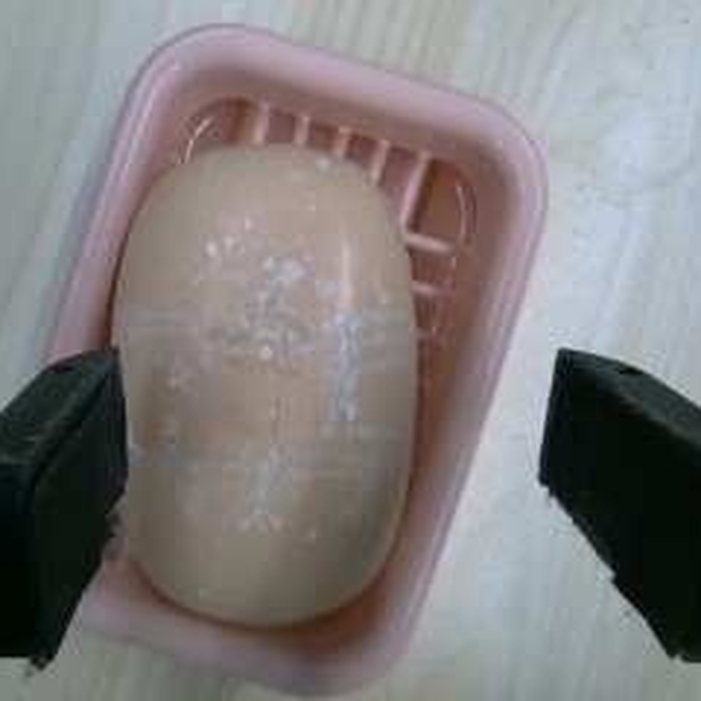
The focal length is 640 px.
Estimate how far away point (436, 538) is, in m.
0.123
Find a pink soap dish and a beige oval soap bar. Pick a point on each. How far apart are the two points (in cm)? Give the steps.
Pink soap dish: pixel (235, 86), depth: about 13.1 cm
Beige oval soap bar: pixel (264, 311), depth: about 11.1 cm
Difference across the image: about 4.8 cm
Depth difference = 13.1 - 11.1 = 2.0 cm
Total distance = sqrt(difference across the image^2 + depth difference^2) = sqrt(4.8^2 + 2.0^2) = 5.2 cm
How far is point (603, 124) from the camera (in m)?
0.153
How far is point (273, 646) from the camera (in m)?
0.125
